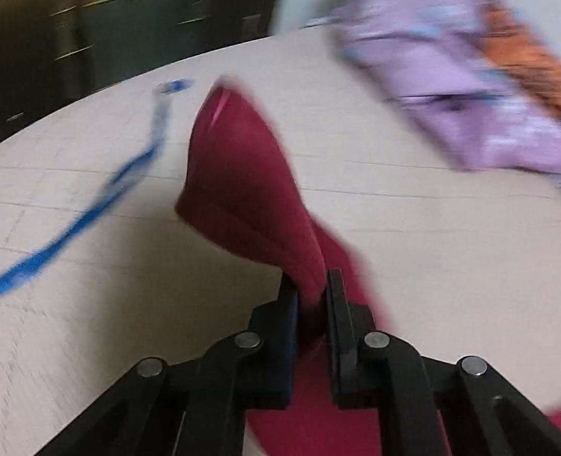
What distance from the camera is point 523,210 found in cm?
25.8

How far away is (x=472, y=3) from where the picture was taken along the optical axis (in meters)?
0.325

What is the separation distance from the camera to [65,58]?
0.411 meters

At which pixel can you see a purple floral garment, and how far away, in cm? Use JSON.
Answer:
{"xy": [455, 92], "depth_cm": 26.8}

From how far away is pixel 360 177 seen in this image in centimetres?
22.9

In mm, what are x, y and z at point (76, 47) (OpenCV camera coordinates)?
(-377, -306, 415)

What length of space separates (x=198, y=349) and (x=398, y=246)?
140 mm

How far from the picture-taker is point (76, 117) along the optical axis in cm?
19.7

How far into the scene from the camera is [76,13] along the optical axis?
0.371 metres

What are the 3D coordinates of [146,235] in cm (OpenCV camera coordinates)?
(-7.3, 0.5, 16.3)

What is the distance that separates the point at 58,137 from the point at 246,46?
0.751 ft

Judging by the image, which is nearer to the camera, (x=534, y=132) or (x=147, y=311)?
(x=147, y=311)

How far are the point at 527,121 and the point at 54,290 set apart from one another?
16.95 inches

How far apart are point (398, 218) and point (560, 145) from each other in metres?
0.261

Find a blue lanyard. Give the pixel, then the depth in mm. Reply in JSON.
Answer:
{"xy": [68, 230], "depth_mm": 150}

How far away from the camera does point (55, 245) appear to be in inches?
5.63

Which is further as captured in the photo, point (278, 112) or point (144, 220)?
point (278, 112)

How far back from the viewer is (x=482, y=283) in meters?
0.199

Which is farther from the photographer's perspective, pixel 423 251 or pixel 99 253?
pixel 423 251
